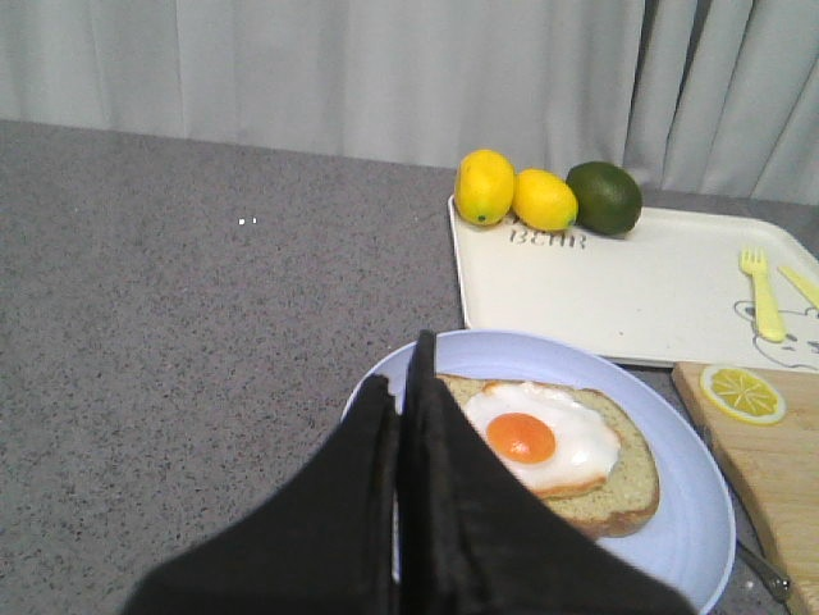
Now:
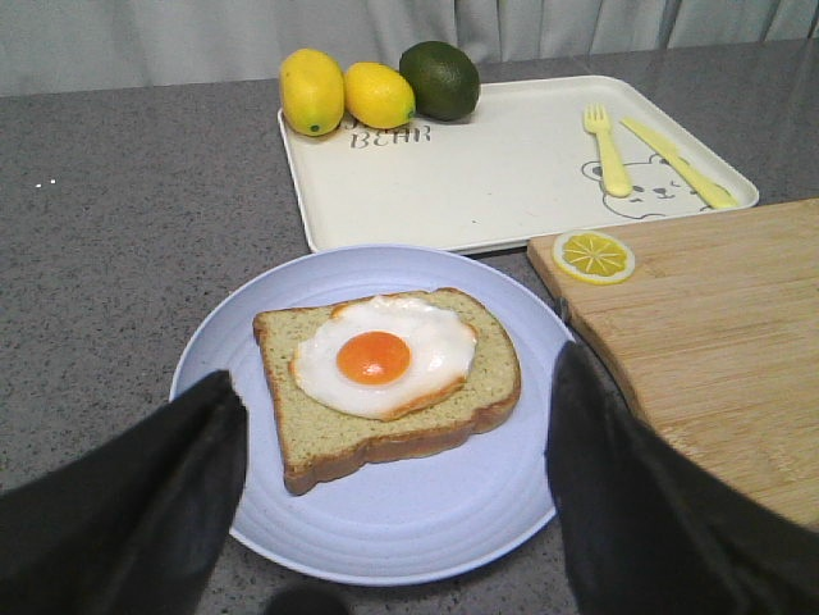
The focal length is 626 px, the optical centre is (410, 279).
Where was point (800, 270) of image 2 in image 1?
out of view
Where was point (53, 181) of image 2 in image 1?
[254, 220]
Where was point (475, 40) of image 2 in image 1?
[639, 165]
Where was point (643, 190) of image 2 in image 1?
[796, 340]
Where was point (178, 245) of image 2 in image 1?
[350, 296]
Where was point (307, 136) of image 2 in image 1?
[472, 224]
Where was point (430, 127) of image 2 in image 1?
[586, 237]
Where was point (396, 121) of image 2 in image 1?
[556, 225]
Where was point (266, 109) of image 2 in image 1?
[438, 193]
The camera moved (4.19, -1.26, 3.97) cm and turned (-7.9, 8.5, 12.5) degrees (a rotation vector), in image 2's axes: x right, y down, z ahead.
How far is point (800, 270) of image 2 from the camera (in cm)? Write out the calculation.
Match in image 1: out of view, so can't triangulate
Depth: about 44.1 cm
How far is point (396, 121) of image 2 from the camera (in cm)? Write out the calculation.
Match in image 1: (556, 225)
Lens distortion: small
Without the rotation = (556, 225) rotated by (7.9, -8.5, -12.5) degrees = (439, 118)
Shift in x = 439 - 396 = 43 px
Pixels from centre = 439 - 410 = 29 px
Depth = (focal length * move right - pixels from centre * move ahead) / shift = (626 * 4.19 - 29 * 3.97) / 43 = (2622.94 - 115.13) / 43 = 2507.81 / 43 = 58.3 cm
